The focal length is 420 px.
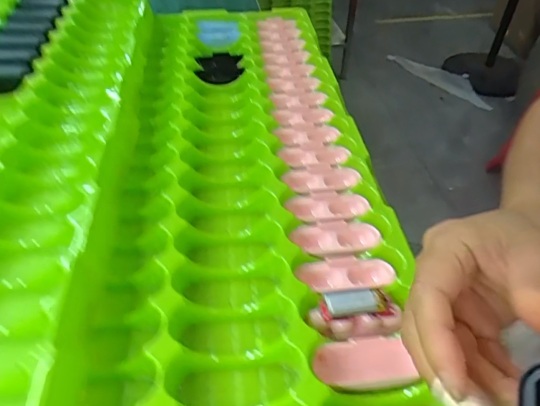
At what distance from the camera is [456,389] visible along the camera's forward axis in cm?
15.3

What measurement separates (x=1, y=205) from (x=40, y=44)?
0.716 feet

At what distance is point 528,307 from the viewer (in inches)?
6.28

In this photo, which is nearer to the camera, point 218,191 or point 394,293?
point 394,293

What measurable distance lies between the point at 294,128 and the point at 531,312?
0.26 meters

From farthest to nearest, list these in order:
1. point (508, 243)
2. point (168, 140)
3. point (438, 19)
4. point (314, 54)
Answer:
point (438, 19) → point (314, 54) → point (168, 140) → point (508, 243)

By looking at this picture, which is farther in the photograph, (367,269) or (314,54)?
(314,54)

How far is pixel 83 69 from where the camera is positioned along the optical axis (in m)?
0.42

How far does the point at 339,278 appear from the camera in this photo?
0.903 ft

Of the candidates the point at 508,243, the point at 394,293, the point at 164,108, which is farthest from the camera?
the point at 164,108

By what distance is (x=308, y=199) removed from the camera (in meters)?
0.32

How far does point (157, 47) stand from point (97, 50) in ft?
0.23

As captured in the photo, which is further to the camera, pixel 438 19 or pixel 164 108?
pixel 438 19

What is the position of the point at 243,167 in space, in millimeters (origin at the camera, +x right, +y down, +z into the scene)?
(-23, -31, 366)

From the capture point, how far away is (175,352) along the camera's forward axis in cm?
22.7

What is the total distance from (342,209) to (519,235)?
0.14 metres

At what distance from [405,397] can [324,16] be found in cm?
130.6

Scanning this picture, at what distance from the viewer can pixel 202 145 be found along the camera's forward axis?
0.37 metres

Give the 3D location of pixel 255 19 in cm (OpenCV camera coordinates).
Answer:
(-1.8, -22.0, 51.0)

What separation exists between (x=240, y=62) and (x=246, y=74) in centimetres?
3.7

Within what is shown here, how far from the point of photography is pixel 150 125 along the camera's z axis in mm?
403

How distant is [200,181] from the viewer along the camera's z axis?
1.111 ft

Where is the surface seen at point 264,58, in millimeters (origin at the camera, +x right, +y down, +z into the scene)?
(-6, -156, 458)
